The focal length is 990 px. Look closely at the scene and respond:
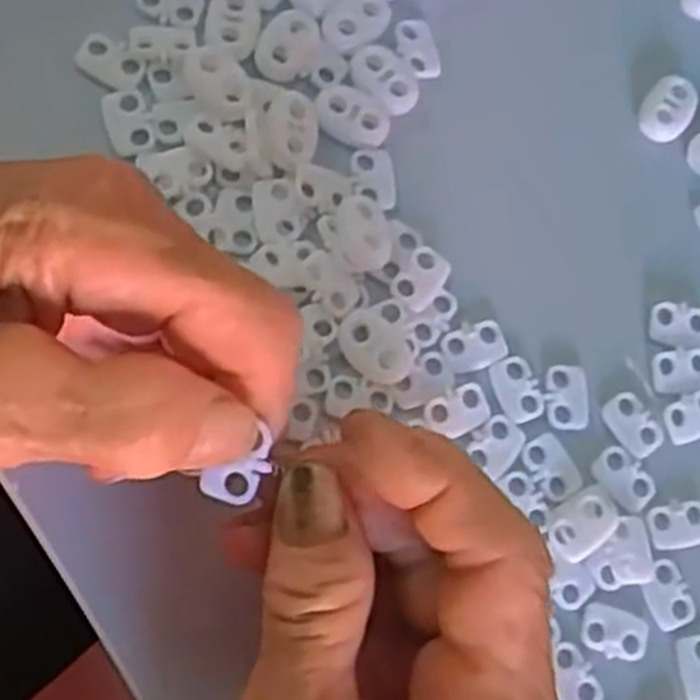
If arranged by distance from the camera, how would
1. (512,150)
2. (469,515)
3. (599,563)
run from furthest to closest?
1. (512,150)
2. (599,563)
3. (469,515)

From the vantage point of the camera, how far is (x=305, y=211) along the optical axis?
273 millimetres

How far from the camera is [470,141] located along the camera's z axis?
0.963 ft

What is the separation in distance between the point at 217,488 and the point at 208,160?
0.106 metres

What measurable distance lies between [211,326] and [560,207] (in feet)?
0.473

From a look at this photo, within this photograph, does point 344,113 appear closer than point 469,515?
No

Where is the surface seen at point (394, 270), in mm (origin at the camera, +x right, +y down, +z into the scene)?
(12, -22, 276)

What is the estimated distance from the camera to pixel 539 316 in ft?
0.937

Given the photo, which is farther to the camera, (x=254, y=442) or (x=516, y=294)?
(x=516, y=294)

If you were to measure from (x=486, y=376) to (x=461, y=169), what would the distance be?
6.2 centimetres

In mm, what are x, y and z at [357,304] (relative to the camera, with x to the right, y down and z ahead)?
(2, -12, 270)

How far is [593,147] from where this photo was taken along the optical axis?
30.3 cm

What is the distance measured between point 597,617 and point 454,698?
0.089 m

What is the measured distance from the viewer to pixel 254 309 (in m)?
0.187

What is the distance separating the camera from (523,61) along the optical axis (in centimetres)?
30.2

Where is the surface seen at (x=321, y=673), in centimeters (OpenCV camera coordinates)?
(-0.5, 6.1, 18.5)

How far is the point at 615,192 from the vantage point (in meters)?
0.302

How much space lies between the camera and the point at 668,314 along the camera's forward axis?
11.48 inches

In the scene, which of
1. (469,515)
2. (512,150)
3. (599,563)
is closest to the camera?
(469,515)

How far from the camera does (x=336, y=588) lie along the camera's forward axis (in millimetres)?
189

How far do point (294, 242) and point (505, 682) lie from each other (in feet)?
0.433

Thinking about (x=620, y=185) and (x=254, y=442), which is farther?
(x=620, y=185)

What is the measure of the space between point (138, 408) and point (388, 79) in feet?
0.493
